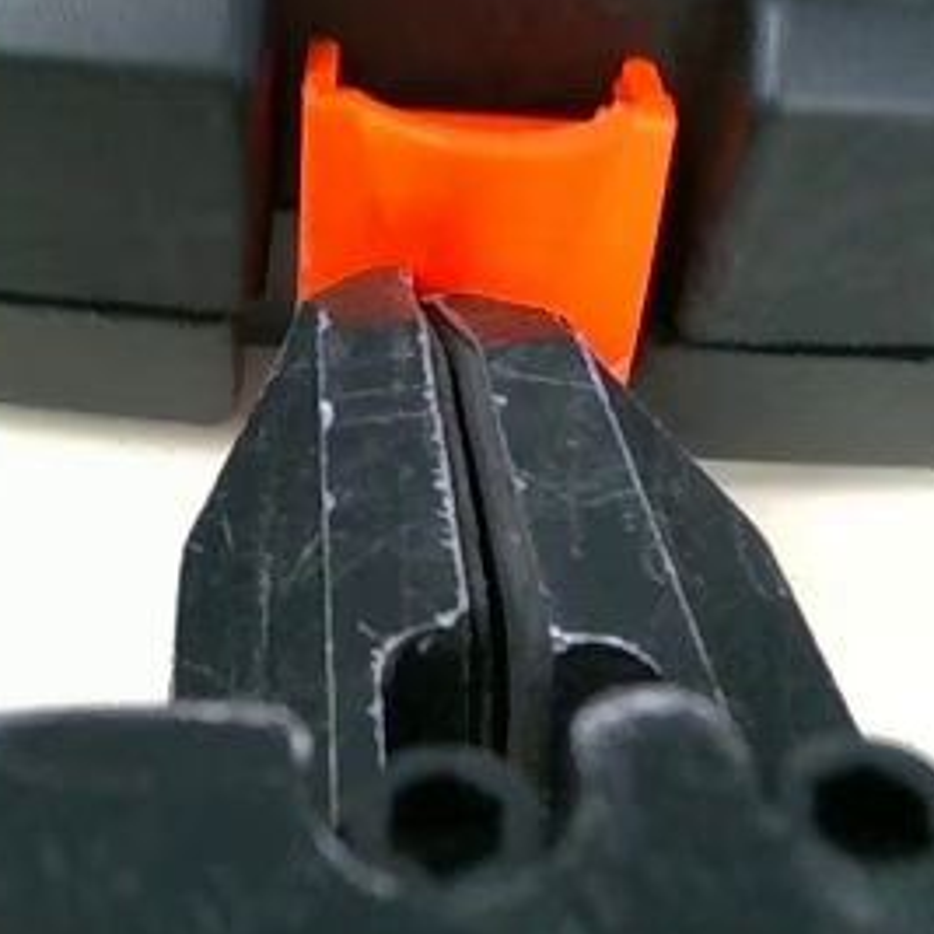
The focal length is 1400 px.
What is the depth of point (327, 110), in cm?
10.1
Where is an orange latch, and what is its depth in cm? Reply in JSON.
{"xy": [480, 194], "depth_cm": 9.6}
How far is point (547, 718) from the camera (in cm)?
6.2
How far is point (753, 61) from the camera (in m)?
0.102
